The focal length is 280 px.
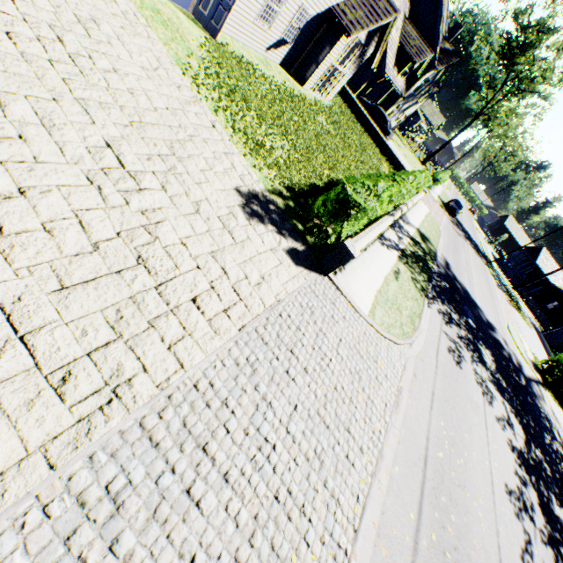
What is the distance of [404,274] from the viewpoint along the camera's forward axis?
11.1 meters

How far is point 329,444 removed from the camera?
4422 millimetres

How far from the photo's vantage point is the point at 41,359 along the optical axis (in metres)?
2.69

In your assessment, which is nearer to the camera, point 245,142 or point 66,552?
point 66,552

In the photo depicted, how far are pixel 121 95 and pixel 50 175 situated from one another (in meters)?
2.75

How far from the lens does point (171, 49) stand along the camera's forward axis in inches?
300

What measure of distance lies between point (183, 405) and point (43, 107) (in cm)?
465

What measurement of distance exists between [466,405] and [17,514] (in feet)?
35.3

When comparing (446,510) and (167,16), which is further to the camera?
(167,16)

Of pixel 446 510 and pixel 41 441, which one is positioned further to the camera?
pixel 446 510

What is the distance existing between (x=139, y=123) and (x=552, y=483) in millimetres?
17834

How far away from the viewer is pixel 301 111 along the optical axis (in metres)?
12.9

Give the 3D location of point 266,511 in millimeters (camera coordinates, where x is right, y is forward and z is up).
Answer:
(-180, 3291, -2689)

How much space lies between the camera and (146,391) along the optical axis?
10.3ft

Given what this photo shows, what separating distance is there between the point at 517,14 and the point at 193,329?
168ft

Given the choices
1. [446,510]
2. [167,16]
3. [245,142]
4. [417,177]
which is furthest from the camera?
[417,177]

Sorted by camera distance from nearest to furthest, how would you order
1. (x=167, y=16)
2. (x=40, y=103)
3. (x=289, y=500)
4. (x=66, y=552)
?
(x=66, y=552) → (x=289, y=500) → (x=40, y=103) → (x=167, y=16)

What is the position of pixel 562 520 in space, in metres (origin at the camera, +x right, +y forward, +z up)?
(9.60, 9.62, -8.16)

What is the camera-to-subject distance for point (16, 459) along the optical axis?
2.28 m

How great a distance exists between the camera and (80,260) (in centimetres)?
337

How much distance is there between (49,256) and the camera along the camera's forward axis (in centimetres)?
318

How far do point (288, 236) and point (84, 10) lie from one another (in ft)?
20.9

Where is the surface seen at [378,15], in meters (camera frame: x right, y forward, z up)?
(4.83, 13.99, 13.23)
